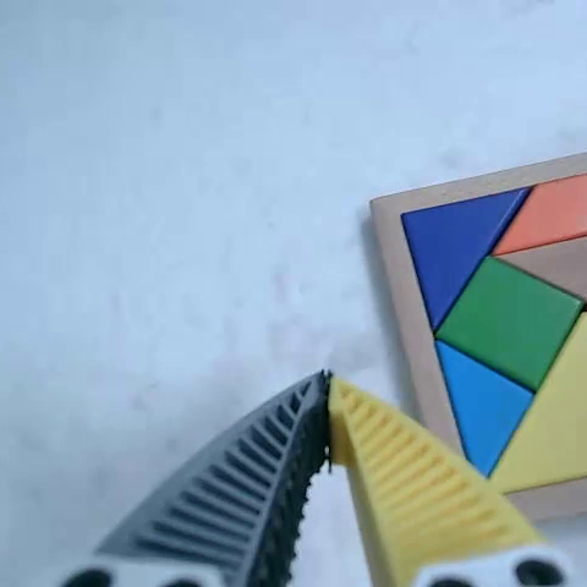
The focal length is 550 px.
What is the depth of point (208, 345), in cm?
19.4
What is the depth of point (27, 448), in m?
0.183
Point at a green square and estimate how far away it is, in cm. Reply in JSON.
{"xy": [511, 321], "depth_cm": 17.7}
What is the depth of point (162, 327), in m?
0.199
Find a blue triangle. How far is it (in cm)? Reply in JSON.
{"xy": [489, 404], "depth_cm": 16.6}
